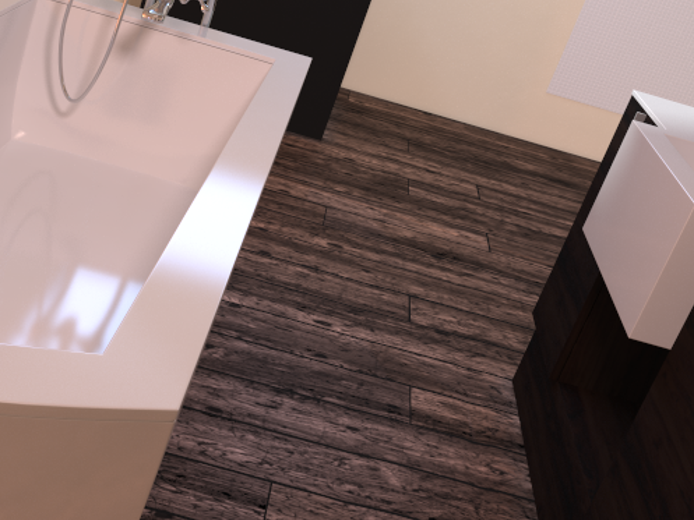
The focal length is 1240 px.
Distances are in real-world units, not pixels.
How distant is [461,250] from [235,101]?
1368 millimetres

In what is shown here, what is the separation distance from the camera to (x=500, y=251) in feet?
14.5

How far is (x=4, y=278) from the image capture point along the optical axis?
7.86ft

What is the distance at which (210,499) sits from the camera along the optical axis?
2446 mm

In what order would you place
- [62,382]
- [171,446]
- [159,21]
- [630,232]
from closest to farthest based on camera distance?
1. [62,382]
2. [630,232]
3. [171,446]
4. [159,21]

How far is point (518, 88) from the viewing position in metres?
6.12

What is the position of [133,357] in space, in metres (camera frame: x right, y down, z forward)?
(-0.25, 0.11, 1.45)

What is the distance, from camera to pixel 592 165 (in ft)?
20.1

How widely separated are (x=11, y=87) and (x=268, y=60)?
0.65 metres

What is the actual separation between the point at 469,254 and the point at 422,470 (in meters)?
1.60

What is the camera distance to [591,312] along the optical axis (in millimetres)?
2866

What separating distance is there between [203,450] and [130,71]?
1.08 metres

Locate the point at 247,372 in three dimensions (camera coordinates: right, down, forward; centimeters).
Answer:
(-24, 27, 299)

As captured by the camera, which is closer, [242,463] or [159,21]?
[242,463]

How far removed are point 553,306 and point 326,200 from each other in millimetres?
1445

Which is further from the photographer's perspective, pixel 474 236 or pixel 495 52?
pixel 495 52

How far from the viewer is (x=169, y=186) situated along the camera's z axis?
316cm

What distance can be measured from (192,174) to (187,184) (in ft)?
0.09

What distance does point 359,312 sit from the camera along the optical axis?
11.6 ft

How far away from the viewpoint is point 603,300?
2.85 m

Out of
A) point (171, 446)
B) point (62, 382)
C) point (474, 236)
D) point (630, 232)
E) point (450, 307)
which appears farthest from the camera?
point (474, 236)

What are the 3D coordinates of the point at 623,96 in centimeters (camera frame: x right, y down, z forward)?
(137, -81, 611)
